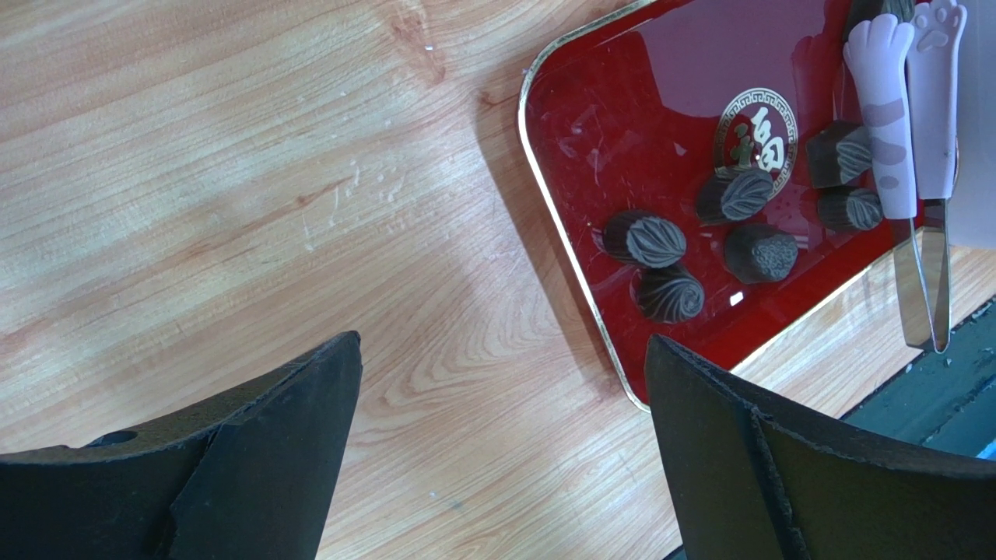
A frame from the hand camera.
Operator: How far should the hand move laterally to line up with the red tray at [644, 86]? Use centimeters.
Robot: About 5.9 cm right, I think.
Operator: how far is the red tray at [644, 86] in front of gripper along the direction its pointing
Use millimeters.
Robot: The red tray at [644, 86]: 120 mm.
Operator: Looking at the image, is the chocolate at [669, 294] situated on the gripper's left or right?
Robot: Looks like right.
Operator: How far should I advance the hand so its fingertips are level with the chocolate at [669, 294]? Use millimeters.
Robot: I'd say 60 mm.
